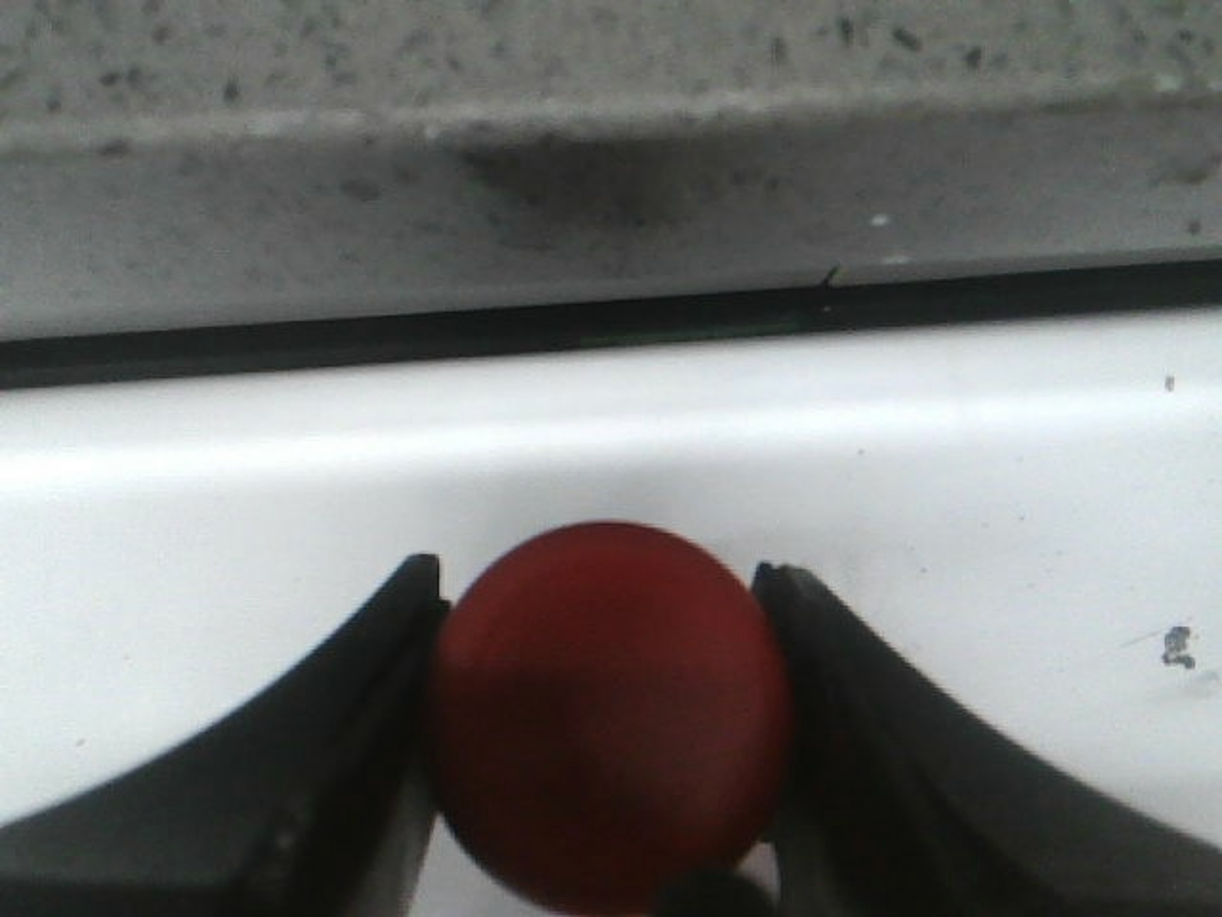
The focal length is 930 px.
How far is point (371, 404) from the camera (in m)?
0.179
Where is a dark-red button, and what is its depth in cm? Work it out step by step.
Location: (608, 713)
Endpoints: (430, 719), (789, 719)
Span in the image = 789 - 430 = 359 px
Physical span ≈ 3.7 cm
Depth = focal length * physical span / span in the image = 930 * 3.7 / 359 = 9.6 cm
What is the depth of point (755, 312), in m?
0.184
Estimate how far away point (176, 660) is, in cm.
16.7
